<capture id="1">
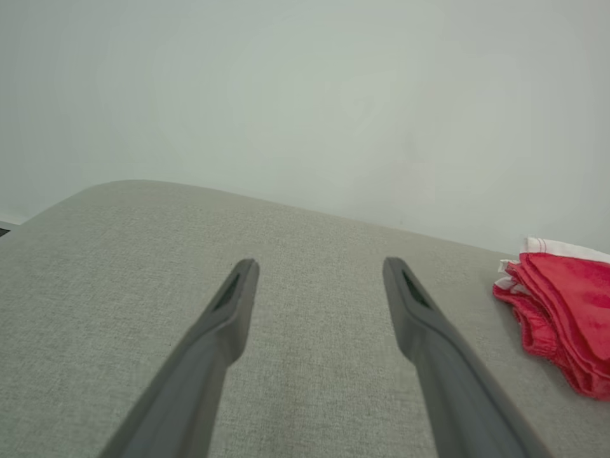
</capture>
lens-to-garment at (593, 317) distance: 0.22m
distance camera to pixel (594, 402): 0.21m
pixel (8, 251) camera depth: 0.27m
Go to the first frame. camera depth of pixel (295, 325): 0.23m
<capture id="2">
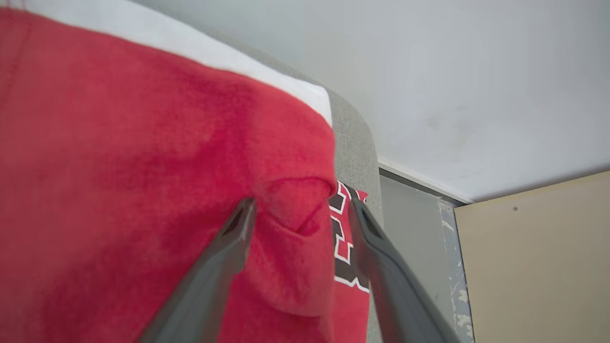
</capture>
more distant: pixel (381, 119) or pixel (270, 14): Pixel (381, 119)
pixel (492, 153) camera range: 0.55m
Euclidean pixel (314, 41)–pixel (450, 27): 0.20m
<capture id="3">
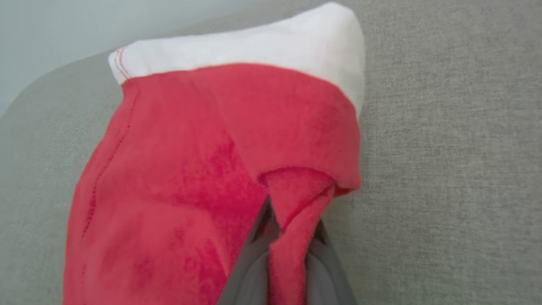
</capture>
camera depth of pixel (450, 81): 0.14m
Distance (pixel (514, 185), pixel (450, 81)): 0.06m
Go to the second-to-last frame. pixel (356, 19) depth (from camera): 0.33m
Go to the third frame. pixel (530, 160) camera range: 0.10m
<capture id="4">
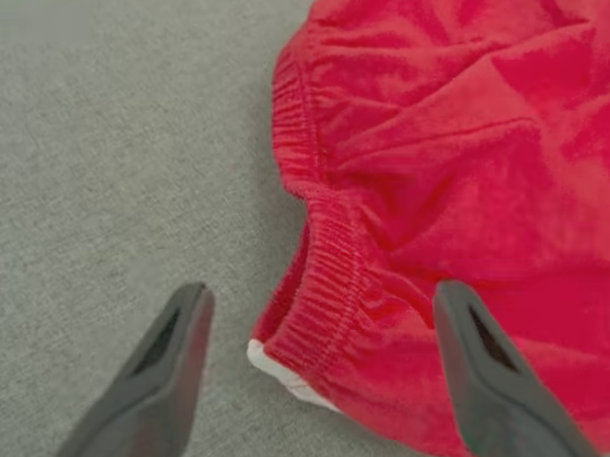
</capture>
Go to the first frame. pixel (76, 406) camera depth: 0.16m
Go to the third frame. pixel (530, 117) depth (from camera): 0.11m
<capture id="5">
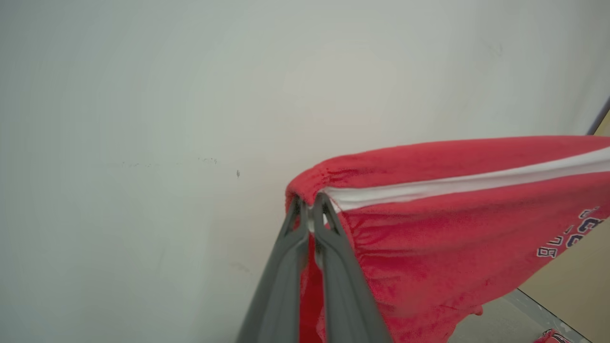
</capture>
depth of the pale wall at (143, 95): 0.21m
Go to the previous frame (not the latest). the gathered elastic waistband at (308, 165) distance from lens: 0.19m
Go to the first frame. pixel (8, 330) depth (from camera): 0.19m
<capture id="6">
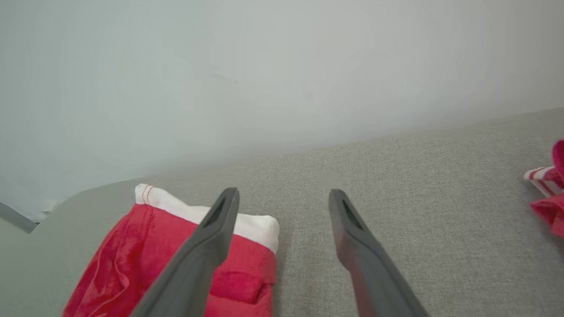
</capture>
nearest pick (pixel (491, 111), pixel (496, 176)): Pixel (496, 176)
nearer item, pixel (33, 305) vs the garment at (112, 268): The garment at (112, 268)
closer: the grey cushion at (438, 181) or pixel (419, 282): Pixel (419, 282)
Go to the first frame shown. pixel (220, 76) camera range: 0.55m
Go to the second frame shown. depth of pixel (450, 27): 0.32m
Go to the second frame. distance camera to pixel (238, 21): 0.35m
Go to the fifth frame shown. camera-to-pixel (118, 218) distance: 0.25m
